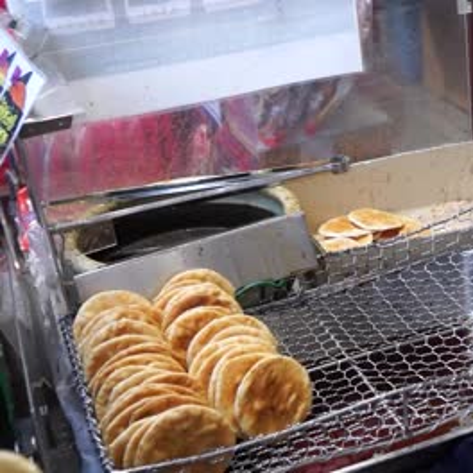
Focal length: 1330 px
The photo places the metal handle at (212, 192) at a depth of 1.6 meters.
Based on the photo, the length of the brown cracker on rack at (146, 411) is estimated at 0.1 meters.
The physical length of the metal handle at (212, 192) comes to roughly 0.4 meters.
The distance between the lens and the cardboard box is 1.8 meters.
